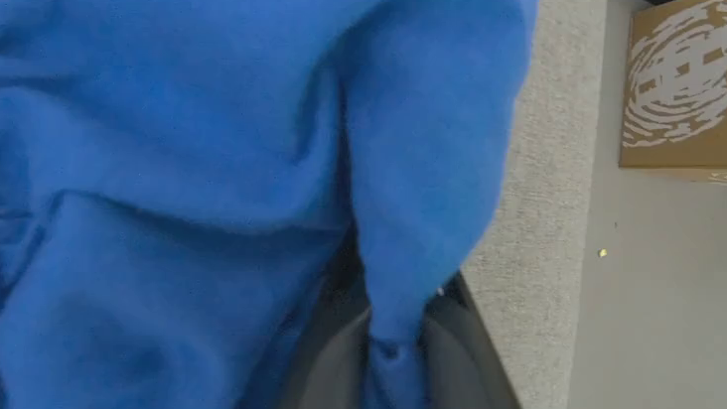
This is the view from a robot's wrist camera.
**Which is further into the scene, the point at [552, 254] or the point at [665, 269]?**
The point at [665, 269].

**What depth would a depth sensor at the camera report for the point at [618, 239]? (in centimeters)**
Roughly 76.3 cm.

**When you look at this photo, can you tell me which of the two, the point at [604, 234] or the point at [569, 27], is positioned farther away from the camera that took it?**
The point at [604, 234].

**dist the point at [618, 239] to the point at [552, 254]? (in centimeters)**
Roughly 62.8 cm.

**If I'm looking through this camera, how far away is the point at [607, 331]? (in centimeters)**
Roughly 76.7 cm.

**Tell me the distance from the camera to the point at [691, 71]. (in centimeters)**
Roughly 63.7 cm.

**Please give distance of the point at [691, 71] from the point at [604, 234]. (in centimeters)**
Roughly 26.8 cm.

